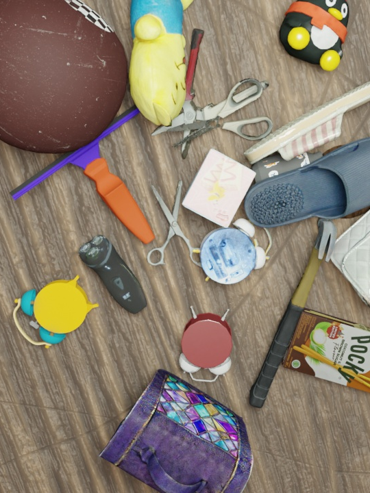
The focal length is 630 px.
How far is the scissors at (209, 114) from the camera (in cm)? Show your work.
Edge pixels: (197, 28), (154, 135)
True size parallel to the image plane ≈ 17.8 cm
Size in the image = √((197 − 154)² + (135 − 28)²) = 115 px
Distance from the camera = focal length × true size ÷ size in the image = 630 × 17.8 ÷ 115 = 97.5 cm
